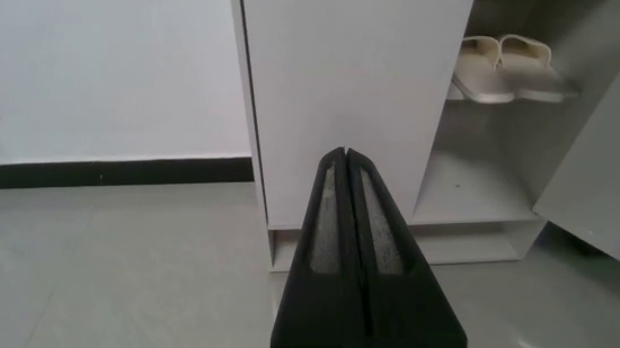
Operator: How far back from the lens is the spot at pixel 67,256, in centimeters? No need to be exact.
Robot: Maybe 81 cm.
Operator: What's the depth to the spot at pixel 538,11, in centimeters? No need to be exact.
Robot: Close to 69 cm.
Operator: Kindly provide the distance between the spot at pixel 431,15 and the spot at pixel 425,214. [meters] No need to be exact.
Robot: Around 0.38 m.
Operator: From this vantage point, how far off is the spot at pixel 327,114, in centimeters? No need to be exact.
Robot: Maybe 50 cm.
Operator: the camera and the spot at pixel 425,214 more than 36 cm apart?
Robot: yes
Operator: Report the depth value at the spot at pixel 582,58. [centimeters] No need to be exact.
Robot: Close to 58 cm.
